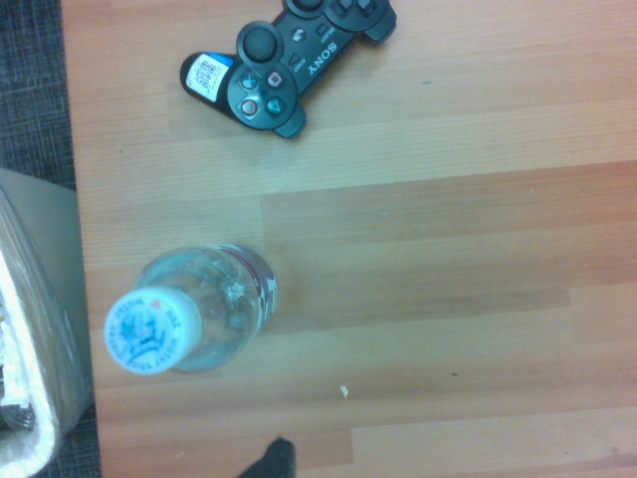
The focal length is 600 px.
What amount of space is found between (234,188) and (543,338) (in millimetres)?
247

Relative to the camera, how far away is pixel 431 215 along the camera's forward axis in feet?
1.434

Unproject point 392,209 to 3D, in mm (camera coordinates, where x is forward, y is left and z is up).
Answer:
(437, -53, 17)

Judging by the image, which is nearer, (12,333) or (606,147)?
(606,147)

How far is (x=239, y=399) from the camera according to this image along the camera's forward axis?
43.8 cm

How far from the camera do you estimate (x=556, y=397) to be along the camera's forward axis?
0.434 m

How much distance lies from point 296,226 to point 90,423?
0.710 m

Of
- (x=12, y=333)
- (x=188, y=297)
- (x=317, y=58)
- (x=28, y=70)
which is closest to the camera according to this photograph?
(x=188, y=297)

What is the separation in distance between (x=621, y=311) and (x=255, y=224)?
269 mm

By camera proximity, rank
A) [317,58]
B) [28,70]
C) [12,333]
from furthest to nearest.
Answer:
[28,70]
[12,333]
[317,58]

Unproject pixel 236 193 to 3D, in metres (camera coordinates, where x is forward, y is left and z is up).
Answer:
(0.440, 0.061, 0.029)

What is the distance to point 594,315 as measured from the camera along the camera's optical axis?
434mm

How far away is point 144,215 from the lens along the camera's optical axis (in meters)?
0.440

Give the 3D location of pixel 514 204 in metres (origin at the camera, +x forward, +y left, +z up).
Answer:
(0.436, -0.140, 0.020)

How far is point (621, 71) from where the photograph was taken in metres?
0.437

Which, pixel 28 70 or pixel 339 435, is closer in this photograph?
pixel 339 435

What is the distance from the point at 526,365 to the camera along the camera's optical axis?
434mm

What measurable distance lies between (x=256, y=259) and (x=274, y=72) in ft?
0.404

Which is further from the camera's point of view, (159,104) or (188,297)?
(159,104)

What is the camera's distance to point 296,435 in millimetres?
437

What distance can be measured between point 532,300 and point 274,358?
0.626 feet

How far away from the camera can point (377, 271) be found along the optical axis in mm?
437

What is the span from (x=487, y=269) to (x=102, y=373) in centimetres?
28.8
